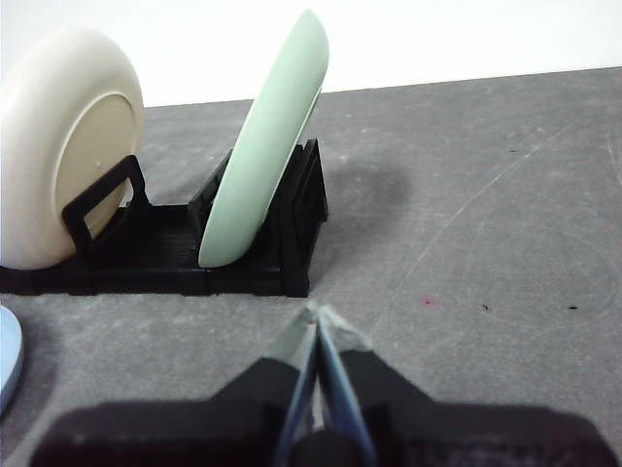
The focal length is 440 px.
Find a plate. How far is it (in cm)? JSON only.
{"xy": [277, 117], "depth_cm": 24.1}
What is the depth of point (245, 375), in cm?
8.9
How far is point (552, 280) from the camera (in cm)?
30.5
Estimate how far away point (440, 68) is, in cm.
70.7
